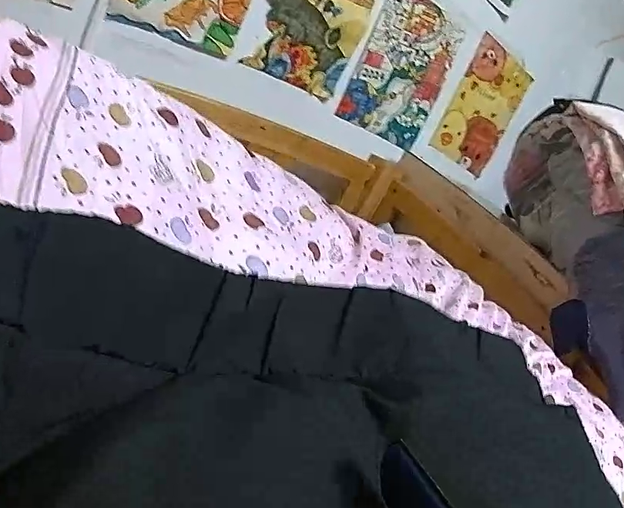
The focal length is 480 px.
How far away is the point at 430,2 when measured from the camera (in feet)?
3.243

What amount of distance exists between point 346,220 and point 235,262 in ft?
0.683

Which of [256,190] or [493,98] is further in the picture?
[493,98]

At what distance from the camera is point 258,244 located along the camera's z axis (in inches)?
14.44

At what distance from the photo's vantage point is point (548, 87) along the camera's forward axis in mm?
1280

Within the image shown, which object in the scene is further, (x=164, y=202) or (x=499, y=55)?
(x=499, y=55)

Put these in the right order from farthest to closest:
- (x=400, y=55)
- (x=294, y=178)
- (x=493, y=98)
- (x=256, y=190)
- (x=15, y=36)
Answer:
(x=493, y=98), (x=400, y=55), (x=294, y=178), (x=256, y=190), (x=15, y=36)

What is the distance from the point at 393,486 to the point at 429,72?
1.135 metres

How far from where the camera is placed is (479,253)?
2.893 ft

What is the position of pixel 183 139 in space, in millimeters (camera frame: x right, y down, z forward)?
(-98, -92, 361)

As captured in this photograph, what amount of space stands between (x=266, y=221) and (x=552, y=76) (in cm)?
130.0

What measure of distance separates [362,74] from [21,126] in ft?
2.950

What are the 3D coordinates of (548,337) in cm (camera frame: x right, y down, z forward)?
(38.4, 11.6, 68.3)

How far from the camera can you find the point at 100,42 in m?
0.752

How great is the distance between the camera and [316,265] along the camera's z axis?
41.2 centimetres

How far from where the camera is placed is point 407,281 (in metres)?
0.499

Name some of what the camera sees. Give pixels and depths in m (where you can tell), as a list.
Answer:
- pink fruit-print bed cover (161, 170): 0.323 m
- large black padded garment (192, 355)

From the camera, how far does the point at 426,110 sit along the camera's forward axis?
1146 mm
